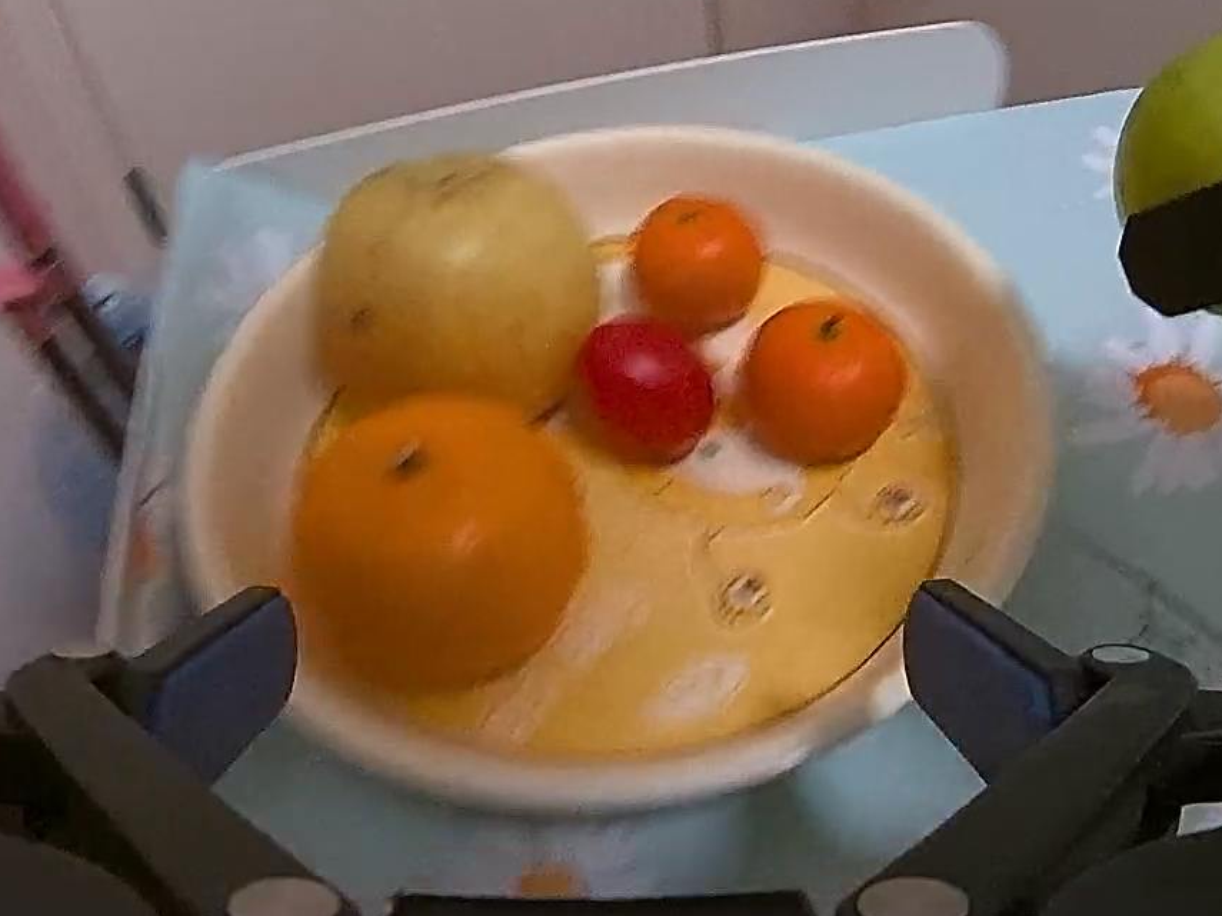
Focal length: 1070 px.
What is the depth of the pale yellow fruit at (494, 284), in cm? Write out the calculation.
Actual size: about 6.7 cm
Opposite edges: (316, 276), (597, 290)
Apparent size = sqrt((597 - 316)^2 + (290 - 276)^2) = 281 px
Depth = focal length * actual size / apparent size = 1070 * 6.7 / 281 = 25.5 cm
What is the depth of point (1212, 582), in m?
0.220
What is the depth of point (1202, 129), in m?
0.148
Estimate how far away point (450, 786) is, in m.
0.177
